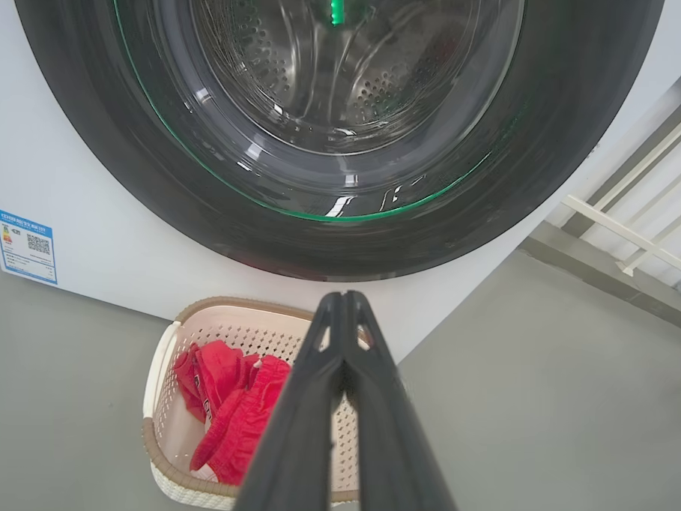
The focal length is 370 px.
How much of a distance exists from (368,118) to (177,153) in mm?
186

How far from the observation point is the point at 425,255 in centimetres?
38.7

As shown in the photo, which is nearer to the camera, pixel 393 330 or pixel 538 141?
pixel 538 141

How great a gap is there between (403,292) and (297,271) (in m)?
0.130

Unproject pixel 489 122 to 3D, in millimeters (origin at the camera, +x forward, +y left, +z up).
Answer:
(322, -133, 119)

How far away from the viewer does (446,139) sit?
13.50 inches

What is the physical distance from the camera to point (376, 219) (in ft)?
1.242

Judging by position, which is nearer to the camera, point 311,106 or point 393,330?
point 311,106

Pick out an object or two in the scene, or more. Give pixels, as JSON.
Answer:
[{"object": "perforated steel drum", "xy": [327, 78]}, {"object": "white railing", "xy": [649, 245]}]

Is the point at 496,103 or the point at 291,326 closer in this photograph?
the point at 496,103

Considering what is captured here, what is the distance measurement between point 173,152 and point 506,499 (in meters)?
0.703

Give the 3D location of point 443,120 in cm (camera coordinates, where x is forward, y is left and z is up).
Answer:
(33.8, -9.6, 12.6)

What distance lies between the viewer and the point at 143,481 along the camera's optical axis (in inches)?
15.25

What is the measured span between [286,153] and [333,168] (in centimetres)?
5.0

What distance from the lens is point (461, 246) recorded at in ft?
1.236

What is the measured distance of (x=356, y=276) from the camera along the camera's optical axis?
40.9 cm

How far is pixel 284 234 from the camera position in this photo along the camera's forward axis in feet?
1.272

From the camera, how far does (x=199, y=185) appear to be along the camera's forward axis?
1.191 ft
